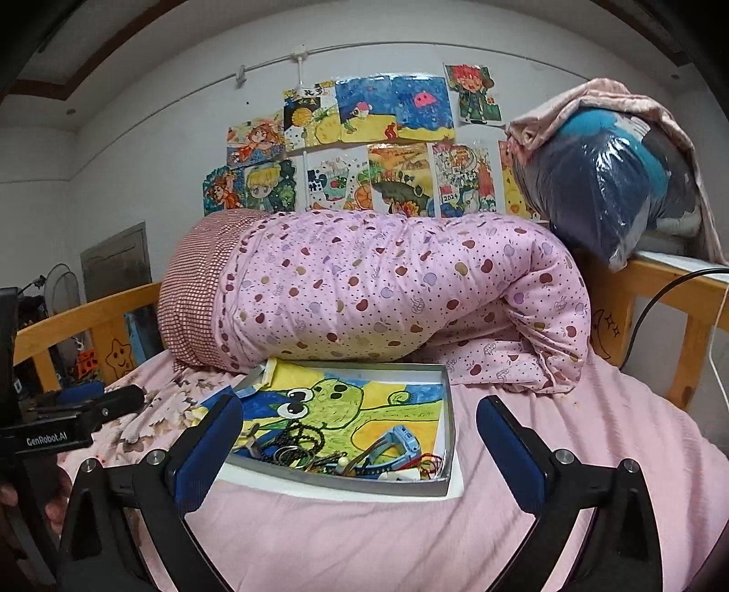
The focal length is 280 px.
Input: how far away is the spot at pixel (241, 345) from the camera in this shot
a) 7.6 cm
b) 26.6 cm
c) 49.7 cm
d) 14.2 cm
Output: c)
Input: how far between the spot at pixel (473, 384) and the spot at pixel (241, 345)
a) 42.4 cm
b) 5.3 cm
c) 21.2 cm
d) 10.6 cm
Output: a)
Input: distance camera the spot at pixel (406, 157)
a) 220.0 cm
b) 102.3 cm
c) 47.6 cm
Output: b)
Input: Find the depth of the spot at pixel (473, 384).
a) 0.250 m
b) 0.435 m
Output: b)
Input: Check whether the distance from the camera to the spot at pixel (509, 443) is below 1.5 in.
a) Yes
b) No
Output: b)
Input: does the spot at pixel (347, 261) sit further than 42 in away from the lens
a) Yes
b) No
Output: b)
